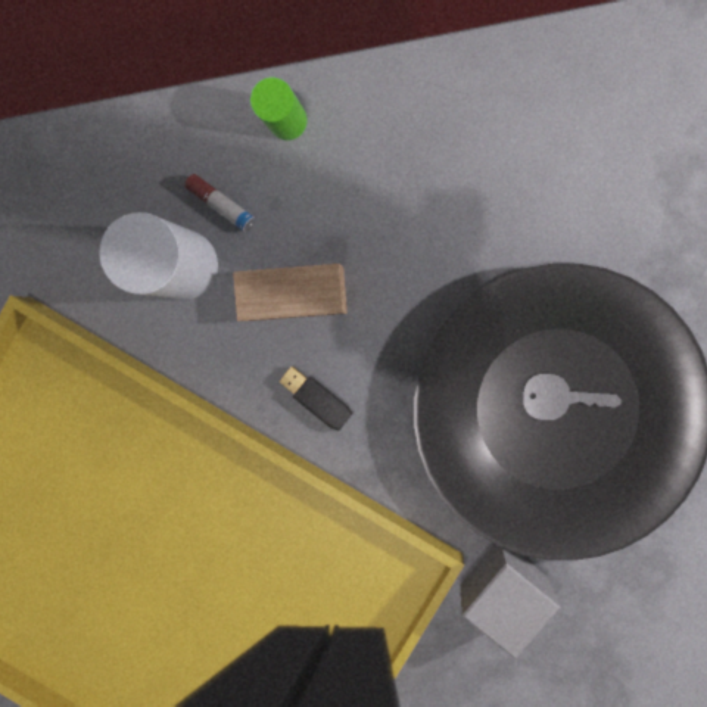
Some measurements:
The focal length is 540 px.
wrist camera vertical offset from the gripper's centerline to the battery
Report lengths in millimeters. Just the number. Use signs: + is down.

-126

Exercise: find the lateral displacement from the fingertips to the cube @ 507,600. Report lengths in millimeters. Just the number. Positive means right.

+50

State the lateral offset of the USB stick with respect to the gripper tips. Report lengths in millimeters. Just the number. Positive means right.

-61

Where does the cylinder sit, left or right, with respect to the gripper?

left

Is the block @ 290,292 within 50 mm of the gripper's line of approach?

Nope

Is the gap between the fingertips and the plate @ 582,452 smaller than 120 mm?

Nope

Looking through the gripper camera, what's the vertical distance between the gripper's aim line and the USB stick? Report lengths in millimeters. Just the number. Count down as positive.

-10

